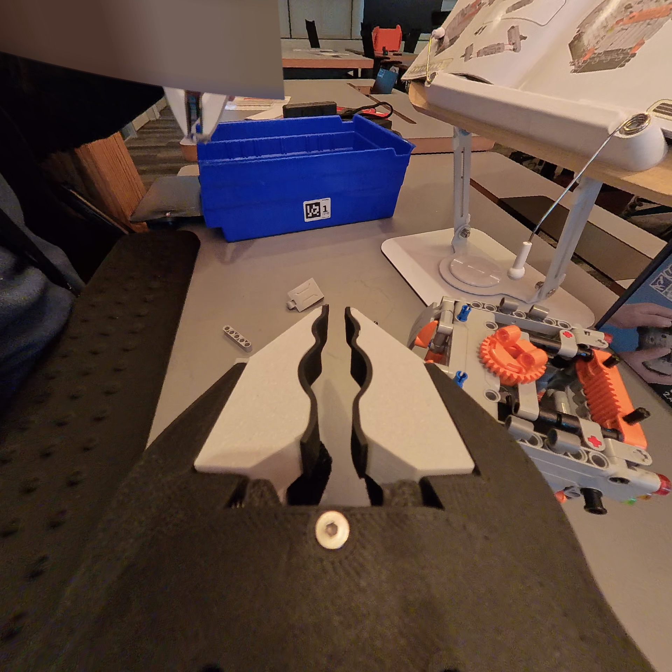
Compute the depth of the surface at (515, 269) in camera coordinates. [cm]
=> 19.5
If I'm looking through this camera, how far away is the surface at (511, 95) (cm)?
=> 20.2
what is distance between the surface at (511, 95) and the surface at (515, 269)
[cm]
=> 12.7
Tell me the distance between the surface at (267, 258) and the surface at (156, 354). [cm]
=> 18.7
